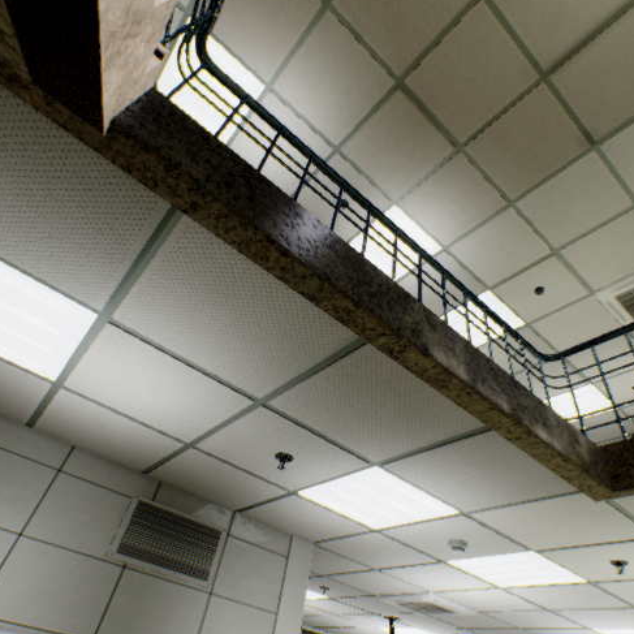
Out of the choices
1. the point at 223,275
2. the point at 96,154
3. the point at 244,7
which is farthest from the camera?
the point at 244,7

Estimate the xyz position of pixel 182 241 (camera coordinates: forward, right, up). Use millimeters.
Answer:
(1743, -554, 314)

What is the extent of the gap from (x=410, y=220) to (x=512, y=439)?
12.3 feet

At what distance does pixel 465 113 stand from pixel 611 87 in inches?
54.0

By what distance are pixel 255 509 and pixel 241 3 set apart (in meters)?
4.93

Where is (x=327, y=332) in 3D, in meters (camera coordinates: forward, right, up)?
(2.01, 0.05, -0.07)

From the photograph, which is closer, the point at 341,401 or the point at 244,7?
the point at 341,401

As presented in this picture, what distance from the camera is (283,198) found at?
1.71m

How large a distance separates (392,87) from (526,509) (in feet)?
13.6

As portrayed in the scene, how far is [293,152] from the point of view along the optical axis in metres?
5.07

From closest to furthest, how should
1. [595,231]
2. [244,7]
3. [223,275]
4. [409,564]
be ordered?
[223,275], [244,7], [409,564], [595,231]

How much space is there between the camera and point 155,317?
2141 mm

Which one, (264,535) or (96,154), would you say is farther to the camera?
(264,535)

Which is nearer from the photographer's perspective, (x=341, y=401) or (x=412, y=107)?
(x=341, y=401)

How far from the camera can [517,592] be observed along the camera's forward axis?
4766 mm

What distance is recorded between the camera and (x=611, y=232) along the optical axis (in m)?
5.09

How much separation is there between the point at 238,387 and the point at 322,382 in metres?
0.53

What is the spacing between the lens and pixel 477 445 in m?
2.54

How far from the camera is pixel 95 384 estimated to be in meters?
2.77

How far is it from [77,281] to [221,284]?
74 centimetres

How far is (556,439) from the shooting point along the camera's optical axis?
2.33m

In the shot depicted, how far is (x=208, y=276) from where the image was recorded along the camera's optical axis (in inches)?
73.5

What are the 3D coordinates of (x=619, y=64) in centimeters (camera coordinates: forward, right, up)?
(386, 288, 240)
